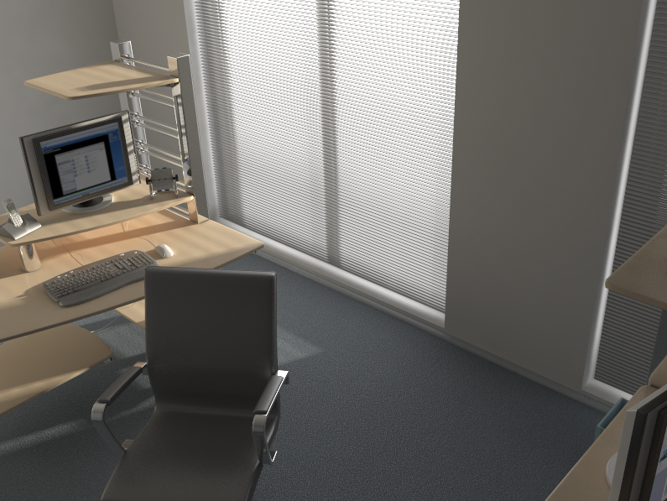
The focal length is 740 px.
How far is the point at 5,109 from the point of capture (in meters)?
4.75

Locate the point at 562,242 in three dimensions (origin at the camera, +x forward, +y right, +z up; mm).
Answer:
(3330, 1030, 38)

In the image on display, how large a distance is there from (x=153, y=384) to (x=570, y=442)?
1854mm

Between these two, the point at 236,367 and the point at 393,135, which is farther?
the point at 393,135

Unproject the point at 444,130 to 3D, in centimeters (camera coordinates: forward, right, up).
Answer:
(363, 54, 59)

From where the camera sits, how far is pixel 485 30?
320 centimetres

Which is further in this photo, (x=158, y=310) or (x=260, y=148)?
(x=260, y=148)

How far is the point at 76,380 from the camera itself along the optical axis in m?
3.85

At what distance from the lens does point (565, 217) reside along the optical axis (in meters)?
3.27

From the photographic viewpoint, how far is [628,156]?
3088mm

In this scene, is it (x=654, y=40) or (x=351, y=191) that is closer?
(x=654, y=40)

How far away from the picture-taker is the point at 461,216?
12.1ft

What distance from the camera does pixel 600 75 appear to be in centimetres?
292

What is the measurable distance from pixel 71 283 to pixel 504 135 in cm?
201

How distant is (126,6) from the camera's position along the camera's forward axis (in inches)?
196

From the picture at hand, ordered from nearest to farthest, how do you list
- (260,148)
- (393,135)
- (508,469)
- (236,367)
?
(236,367), (508,469), (393,135), (260,148)

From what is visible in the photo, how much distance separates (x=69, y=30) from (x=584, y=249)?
3580 millimetres

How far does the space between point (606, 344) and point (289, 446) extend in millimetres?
1543

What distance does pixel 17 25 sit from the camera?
4641 millimetres

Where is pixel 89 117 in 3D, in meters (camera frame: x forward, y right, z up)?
(5.20, -1.70, 0.93)

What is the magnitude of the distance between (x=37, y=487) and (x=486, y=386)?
2110 millimetres

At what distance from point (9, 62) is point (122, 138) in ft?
5.46

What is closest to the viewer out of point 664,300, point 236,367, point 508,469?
point 664,300
